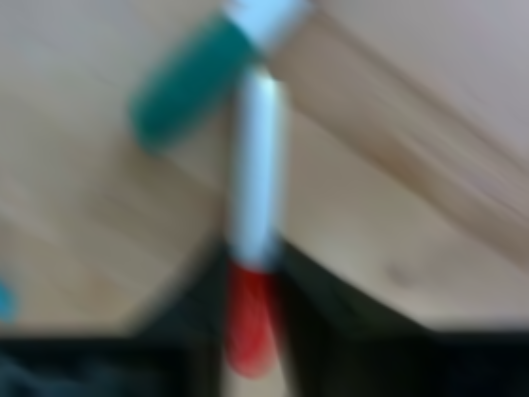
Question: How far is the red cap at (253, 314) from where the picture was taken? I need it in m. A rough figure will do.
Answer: 0.10 m

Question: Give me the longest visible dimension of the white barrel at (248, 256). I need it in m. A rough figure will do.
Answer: 0.05 m

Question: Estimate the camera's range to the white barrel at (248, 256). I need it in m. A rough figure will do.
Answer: 0.10 m

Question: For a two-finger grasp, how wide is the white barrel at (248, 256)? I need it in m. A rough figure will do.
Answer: 0.01 m

